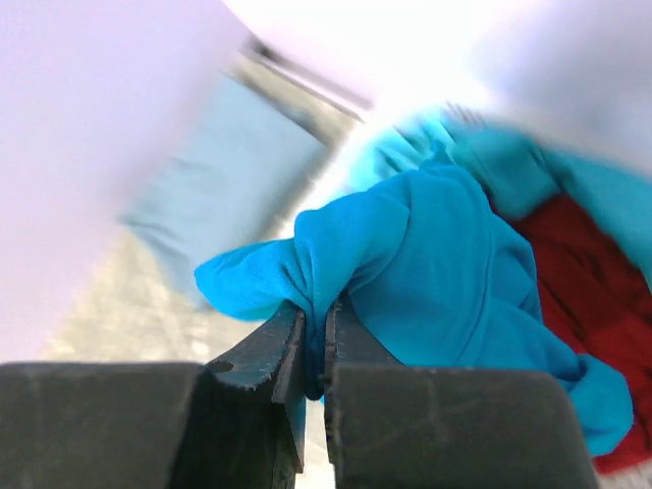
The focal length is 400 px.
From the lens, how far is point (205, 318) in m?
0.53

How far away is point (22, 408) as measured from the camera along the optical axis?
0.103ft

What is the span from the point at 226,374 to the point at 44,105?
584 mm

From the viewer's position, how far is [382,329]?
141mm

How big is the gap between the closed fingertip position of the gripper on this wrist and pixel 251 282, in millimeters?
25

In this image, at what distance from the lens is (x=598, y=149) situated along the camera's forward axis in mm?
275

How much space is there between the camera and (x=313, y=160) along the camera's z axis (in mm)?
513

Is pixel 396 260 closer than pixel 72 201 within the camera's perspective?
Yes

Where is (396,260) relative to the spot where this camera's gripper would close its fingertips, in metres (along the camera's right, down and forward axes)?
(0.029, -0.012, 0.001)

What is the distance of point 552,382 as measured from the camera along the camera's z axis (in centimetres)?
3.3

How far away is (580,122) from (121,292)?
2.039ft

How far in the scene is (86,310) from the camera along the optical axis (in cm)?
63.7

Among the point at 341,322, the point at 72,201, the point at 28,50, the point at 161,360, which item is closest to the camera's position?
the point at 341,322

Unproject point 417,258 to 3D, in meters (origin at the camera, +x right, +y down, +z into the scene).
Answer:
(0.032, 0.006, 0.153)

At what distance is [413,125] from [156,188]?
1.310 feet

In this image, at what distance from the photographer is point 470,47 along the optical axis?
28.5cm

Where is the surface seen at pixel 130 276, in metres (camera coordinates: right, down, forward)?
(-0.312, 0.052, 0.610)

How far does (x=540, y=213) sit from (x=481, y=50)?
127 millimetres

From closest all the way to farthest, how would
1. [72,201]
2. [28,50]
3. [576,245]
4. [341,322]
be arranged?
[341,322], [576,245], [28,50], [72,201]

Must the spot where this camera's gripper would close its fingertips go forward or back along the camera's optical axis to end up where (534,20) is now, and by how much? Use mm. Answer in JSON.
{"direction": "forward", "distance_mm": 74}

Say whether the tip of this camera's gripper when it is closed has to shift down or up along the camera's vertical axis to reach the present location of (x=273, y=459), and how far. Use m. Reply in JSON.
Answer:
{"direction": "down", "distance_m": 0.017}

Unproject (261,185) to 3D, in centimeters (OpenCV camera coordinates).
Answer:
(-9.1, -7.0, 49.7)

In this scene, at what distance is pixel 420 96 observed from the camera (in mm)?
382

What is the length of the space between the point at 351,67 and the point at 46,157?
42.2 cm

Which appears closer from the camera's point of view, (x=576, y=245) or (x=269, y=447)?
(x=269, y=447)

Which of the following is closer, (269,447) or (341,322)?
(269,447)

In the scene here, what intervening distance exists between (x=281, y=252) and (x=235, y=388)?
0.09m
